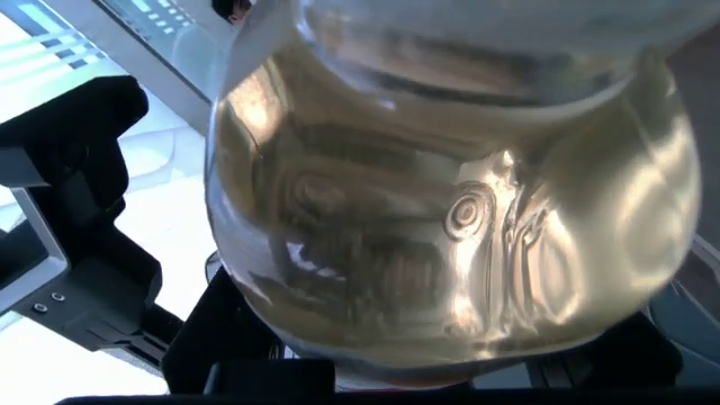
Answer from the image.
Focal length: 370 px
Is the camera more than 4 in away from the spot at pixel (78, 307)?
Yep

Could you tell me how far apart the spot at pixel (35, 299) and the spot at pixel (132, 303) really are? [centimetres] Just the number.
5.6

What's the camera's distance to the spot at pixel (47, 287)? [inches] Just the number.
9.3

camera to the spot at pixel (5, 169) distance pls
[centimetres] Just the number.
17.4

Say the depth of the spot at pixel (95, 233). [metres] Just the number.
0.236

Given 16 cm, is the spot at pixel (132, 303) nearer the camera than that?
Nope

